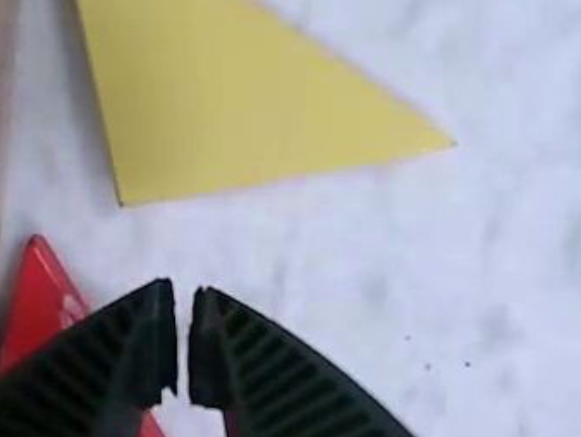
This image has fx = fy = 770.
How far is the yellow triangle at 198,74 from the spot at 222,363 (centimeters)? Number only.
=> 6.6
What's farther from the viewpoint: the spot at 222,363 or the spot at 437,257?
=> spot at 437,257
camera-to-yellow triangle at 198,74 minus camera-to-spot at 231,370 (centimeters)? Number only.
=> 4.6
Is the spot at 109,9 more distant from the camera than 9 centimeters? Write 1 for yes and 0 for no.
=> 1
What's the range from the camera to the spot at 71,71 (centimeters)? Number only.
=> 16.0
